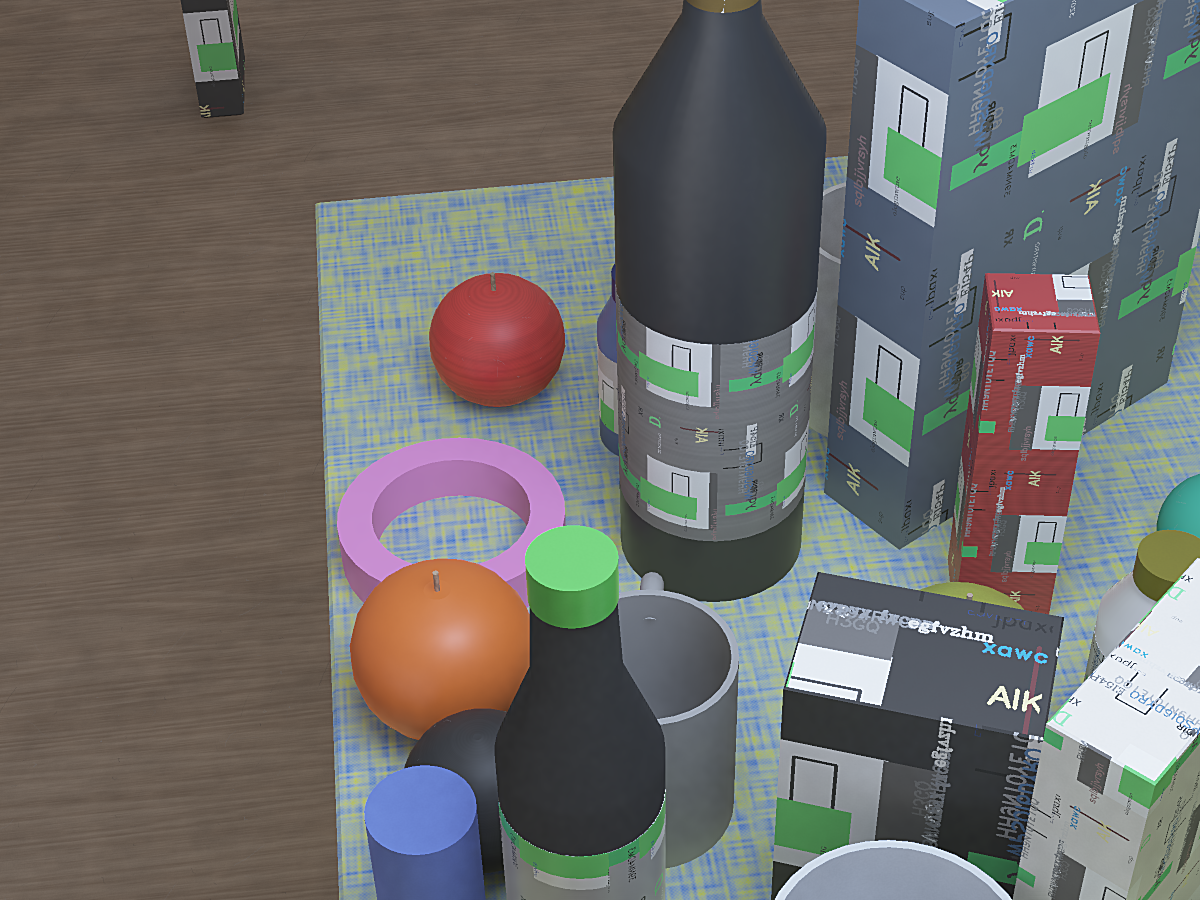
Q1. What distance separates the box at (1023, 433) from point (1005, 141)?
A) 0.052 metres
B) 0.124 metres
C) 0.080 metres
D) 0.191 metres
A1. B

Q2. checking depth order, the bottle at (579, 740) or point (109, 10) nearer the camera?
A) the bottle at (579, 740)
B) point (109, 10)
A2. A

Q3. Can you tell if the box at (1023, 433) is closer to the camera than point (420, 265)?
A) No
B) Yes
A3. B

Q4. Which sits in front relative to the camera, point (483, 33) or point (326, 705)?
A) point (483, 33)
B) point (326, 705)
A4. B

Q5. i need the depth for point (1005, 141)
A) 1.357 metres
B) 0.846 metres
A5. B

